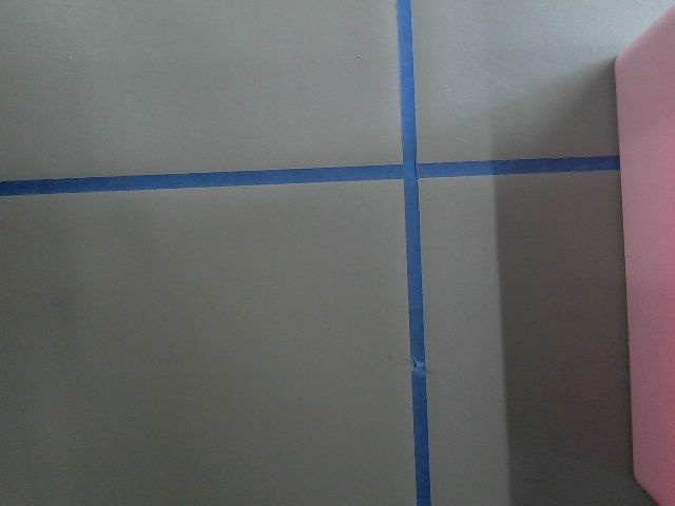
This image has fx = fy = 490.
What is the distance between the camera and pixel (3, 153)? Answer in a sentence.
The camera's distance to pixel (3, 153) comes out to 34.0 cm.
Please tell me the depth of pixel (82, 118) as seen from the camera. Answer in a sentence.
The camera's distance to pixel (82, 118) comes out to 33.9 cm.
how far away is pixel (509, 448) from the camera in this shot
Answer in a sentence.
Pixel (509, 448) appears at a camera distance of 34.1 cm.
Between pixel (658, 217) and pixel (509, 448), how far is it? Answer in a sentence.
A straight line from pixel (509, 448) to pixel (658, 217) would be 18.0 cm long.
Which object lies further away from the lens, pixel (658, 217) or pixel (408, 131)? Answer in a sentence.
Out of pixel (658, 217) and pixel (408, 131), the one further from the camera is pixel (408, 131).
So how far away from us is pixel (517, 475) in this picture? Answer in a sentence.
The camera depth at pixel (517, 475) is 34.2 cm.
